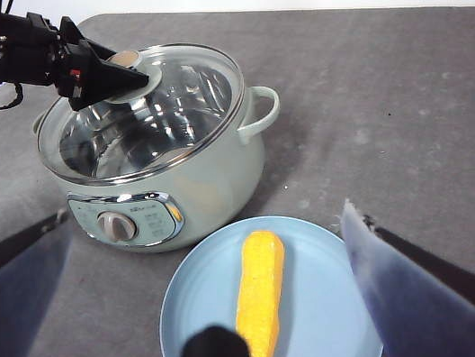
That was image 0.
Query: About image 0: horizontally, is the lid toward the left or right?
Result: left
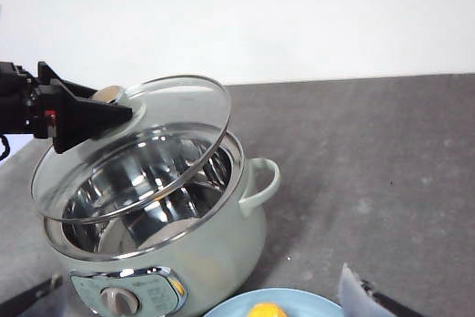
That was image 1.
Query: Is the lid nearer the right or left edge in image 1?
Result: left
